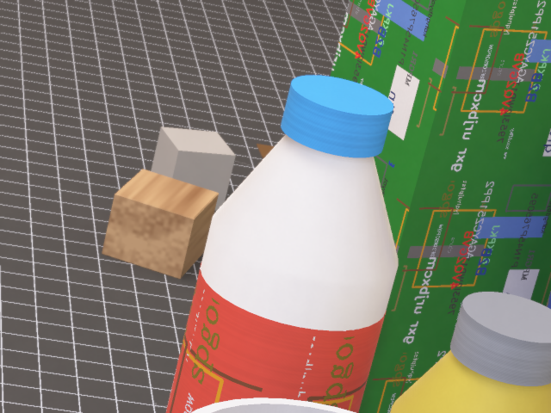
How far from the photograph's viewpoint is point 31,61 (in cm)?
105.2

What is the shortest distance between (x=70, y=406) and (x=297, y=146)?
0.16 metres

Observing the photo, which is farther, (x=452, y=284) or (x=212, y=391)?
(x=452, y=284)

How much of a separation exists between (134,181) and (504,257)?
179 millimetres

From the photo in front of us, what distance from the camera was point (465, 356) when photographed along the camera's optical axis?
22.64 inches

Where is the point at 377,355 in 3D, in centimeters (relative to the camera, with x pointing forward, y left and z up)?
(73.8, -3.5, -5.1)

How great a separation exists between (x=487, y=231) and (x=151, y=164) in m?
0.26

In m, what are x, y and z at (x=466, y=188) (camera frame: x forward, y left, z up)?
(0.726, -0.064, 0.006)

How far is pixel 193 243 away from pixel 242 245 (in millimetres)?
243

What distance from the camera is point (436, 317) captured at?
745 mm

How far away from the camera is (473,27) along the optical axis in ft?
2.29

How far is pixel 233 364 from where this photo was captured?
61.8 cm

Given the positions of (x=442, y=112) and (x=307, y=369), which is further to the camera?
(x=442, y=112)

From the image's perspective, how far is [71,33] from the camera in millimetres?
1107

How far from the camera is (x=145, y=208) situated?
2.769 ft

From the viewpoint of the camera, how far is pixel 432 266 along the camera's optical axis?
0.73 metres

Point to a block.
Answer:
[195, 159]

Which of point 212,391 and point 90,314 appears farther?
point 90,314
